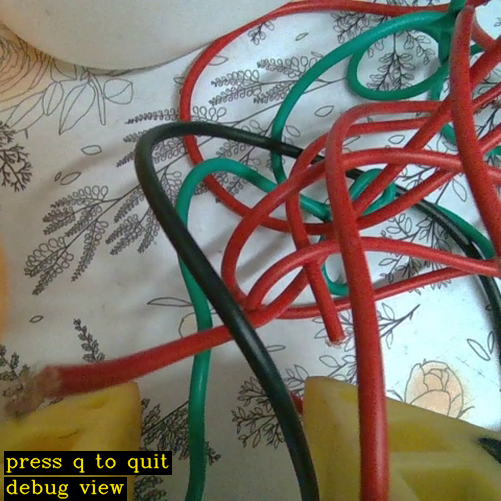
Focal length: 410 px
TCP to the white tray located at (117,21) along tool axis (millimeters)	43
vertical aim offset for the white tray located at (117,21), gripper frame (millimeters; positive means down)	-79
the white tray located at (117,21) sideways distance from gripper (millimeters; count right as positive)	-25
